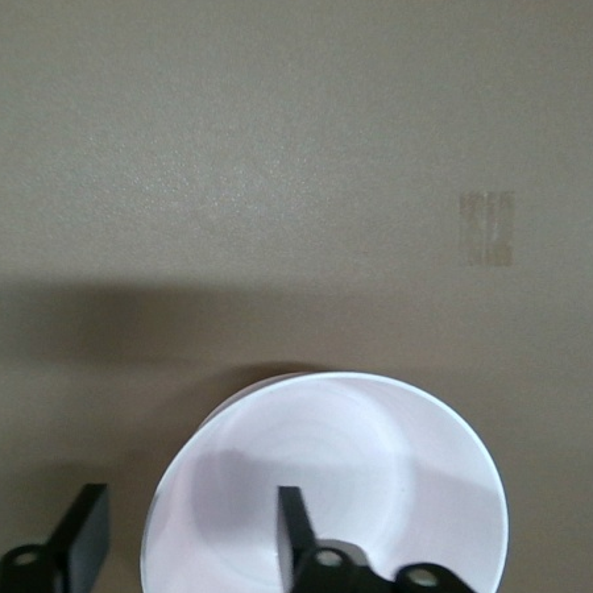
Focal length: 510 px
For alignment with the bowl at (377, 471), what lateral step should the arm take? Right 7.2 cm.
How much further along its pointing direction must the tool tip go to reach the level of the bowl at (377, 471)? 4.2 cm.
